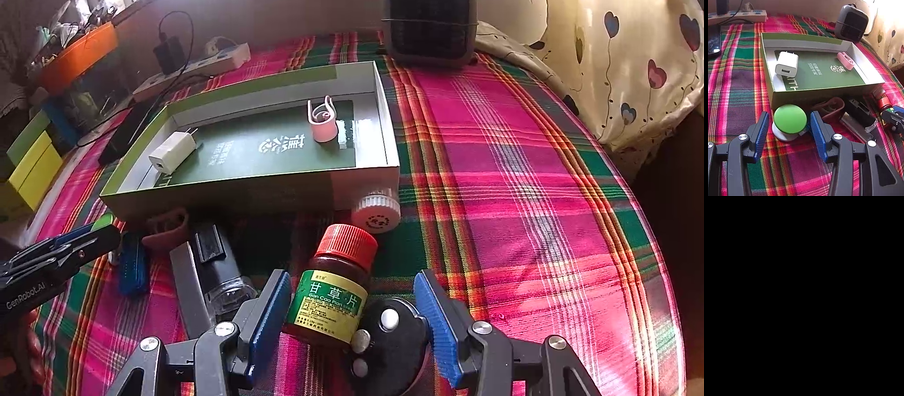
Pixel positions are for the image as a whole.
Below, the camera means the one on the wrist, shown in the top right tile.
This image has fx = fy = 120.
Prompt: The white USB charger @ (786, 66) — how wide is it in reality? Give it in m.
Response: 0.032 m.

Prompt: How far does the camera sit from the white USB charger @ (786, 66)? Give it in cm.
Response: 17.6 cm.

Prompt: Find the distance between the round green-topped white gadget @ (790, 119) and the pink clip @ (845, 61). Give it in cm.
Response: 20.2 cm.

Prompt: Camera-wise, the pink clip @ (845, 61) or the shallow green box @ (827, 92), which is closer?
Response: The shallow green box.

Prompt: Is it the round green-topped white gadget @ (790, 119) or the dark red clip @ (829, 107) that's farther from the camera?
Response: The dark red clip.

